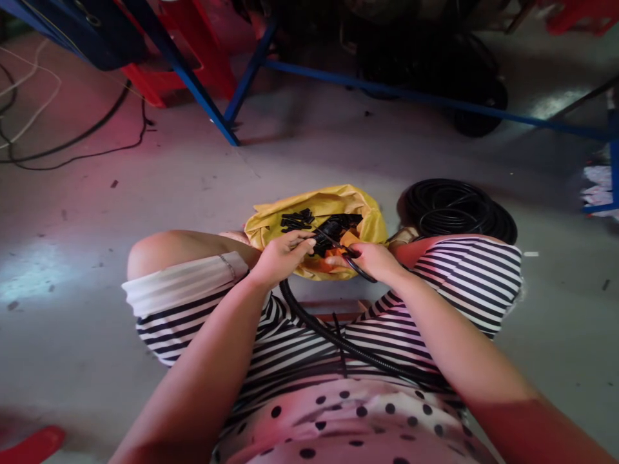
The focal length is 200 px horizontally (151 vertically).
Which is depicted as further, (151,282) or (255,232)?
(255,232)

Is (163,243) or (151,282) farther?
(163,243)

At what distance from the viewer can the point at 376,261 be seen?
13.08 inches

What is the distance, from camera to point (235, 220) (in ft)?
2.93

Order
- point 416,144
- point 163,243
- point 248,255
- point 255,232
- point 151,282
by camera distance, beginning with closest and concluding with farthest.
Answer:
point 151,282, point 163,243, point 248,255, point 255,232, point 416,144

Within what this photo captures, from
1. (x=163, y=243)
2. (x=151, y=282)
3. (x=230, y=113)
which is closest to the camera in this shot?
(x=151, y=282)

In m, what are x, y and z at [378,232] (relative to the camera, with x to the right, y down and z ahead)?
(0.236, 0.004, 0.669)

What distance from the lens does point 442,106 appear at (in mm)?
846

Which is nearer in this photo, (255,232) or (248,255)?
(248,255)

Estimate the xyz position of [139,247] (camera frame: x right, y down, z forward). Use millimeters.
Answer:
(-244, 29, 331)

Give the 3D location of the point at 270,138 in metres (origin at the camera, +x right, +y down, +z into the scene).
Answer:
(-0.164, -0.538, 0.907)

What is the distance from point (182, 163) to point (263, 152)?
332 millimetres

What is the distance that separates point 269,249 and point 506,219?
969mm

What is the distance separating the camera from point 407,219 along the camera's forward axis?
795 millimetres

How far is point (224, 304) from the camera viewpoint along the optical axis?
29.2cm

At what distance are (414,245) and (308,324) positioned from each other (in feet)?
1.22

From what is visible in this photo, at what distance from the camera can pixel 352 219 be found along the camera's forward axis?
0.79 meters

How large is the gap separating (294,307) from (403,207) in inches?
27.56

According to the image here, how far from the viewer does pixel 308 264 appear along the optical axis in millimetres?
615

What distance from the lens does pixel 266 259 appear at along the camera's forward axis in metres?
0.32

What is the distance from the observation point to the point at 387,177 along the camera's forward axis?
0.86 metres

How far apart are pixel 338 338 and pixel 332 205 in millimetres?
533

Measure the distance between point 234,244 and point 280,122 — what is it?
2.668 ft
